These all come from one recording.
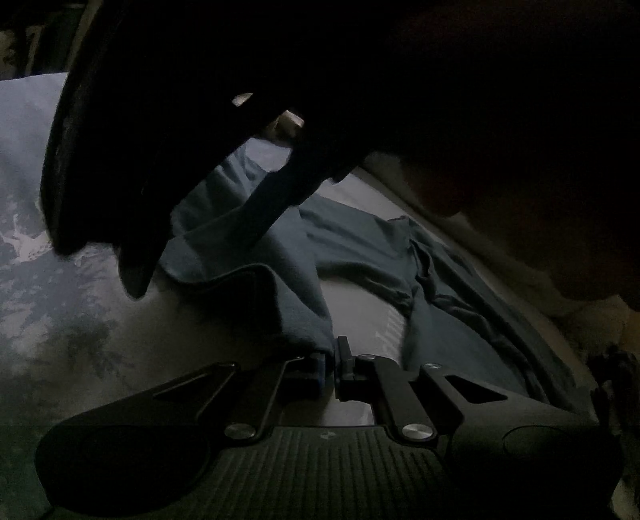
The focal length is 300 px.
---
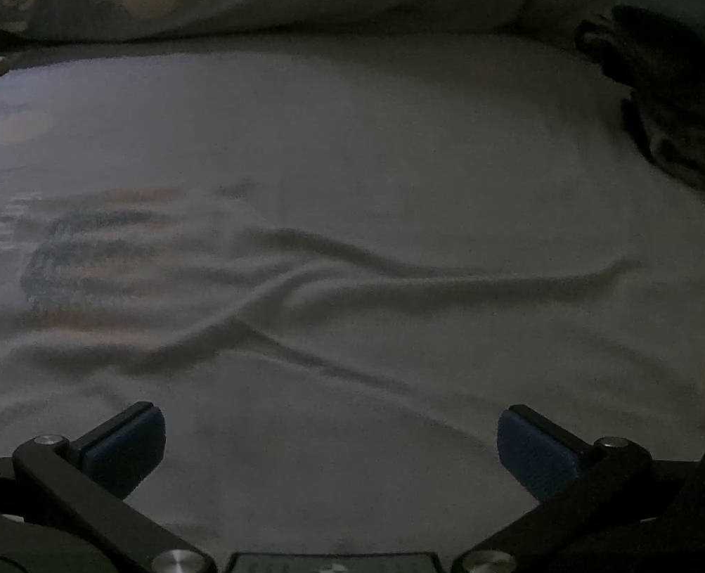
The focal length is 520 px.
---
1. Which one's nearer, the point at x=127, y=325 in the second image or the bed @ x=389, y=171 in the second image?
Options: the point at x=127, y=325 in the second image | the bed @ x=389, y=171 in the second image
the point at x=127, y=325 in the second image
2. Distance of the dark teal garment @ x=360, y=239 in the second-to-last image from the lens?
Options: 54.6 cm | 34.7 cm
34.7 cm
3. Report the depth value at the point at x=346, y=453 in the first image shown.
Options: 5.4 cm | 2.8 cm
5.4 cm
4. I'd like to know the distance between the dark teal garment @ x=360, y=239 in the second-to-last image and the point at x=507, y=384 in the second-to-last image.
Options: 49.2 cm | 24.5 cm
24.5 cm
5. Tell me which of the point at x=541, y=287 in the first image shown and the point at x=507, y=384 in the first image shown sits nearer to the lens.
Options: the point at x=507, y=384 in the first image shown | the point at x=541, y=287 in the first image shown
the point at x=507, y=384 in the first image shown
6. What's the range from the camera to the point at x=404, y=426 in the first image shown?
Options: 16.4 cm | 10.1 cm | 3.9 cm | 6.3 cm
6.3 cm
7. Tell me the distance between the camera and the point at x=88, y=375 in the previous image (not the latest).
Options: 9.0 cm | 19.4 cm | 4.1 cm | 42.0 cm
9.0 cm
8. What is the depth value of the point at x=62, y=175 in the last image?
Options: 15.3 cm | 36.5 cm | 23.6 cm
36.5 cm
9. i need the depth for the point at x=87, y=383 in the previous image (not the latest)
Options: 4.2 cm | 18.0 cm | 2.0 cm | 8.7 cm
8.7 cm
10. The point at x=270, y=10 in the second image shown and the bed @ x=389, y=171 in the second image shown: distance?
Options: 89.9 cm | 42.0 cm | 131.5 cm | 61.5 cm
42.0 cm
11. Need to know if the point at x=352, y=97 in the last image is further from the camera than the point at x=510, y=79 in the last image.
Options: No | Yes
No
